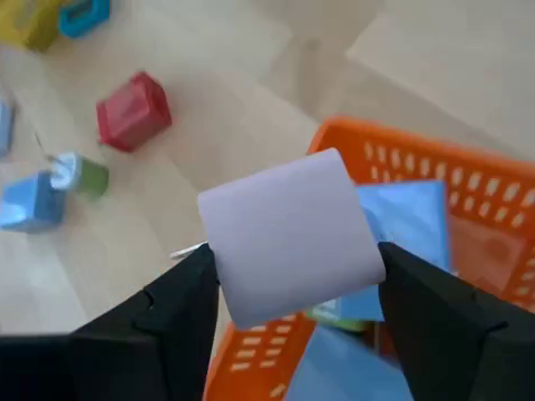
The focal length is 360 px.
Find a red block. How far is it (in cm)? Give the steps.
Location: (134, 111)
Opposite edges: (100, 136), (163, 92)
Span in the image = sqrt((163 - 100)**2 + (136 - 92)**2) = 77 px
Real span ~ 6.4 cm
Depth = focal length * real span / span in the image = 360 * 6.4 / 77 = 29.9 cm
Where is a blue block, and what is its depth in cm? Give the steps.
Location: (30, 213)
Opposite edges: (1, 199), (63, 204)
Span in the image = sqrt((63 - 1)**2 + (204 - 199)**2) = 62 px
Real span ~ 6.0 cm
Depth = focal length * real span / span in the image = 360 * 6.0 / 62 = 34.8 cm
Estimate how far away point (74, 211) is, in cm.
33.6
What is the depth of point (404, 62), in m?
0.225
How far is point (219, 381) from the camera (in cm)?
16.3
